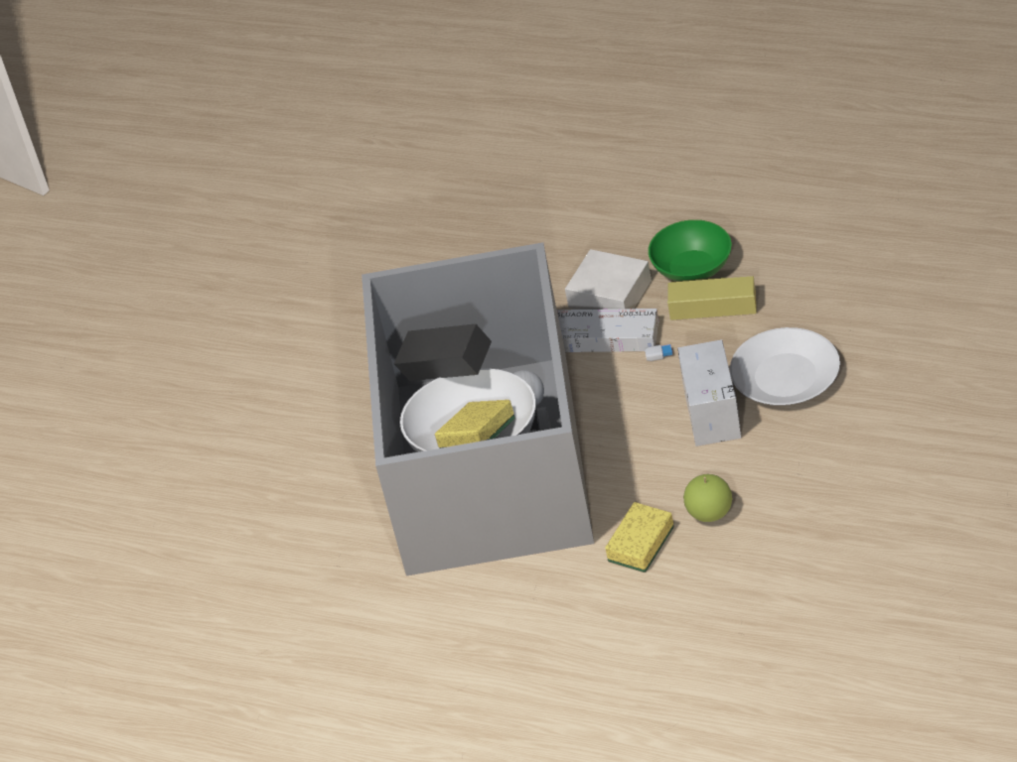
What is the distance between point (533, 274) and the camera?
12.471 feet

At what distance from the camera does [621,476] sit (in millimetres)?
3736

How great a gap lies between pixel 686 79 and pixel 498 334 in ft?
2.28

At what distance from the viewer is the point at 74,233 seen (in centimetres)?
430.3

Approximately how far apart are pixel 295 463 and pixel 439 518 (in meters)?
0.34

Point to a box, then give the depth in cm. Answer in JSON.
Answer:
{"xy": [608, 329], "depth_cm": 390.9}

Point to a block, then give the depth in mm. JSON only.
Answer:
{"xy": [443, 352], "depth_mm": 3673}

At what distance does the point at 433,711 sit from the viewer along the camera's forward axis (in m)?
3.49

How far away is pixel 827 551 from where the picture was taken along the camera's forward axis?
358.1cm

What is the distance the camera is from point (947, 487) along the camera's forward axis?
3628 mm

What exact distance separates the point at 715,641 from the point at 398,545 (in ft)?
1.48

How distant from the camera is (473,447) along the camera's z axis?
11.515 ft

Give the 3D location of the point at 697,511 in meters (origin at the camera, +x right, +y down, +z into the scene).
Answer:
(0.254, 0.176, 3.618)

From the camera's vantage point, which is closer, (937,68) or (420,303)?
(420,303)

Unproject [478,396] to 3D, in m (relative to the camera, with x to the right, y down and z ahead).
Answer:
(-0.042, 0.021, 3.720)

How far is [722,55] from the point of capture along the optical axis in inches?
172.06

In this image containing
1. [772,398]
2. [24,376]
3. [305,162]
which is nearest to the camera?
[772,398]

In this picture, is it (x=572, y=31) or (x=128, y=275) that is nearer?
(x=128, y=275)
